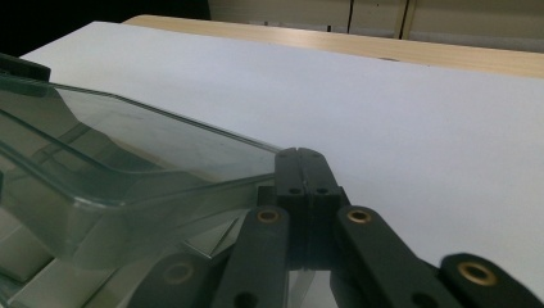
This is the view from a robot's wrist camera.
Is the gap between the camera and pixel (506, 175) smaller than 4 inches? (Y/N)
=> N
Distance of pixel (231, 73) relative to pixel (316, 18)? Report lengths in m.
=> Best guess: 1.227 metres.
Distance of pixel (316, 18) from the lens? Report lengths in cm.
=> Pixel (316, 18) sits about 138.8 centimetres away.
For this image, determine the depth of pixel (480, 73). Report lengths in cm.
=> 28.5 centimetres.
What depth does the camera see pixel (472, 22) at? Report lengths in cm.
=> Looks like 116.9 centimetres.
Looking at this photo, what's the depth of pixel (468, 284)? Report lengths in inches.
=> 2.0 inches, roughly.
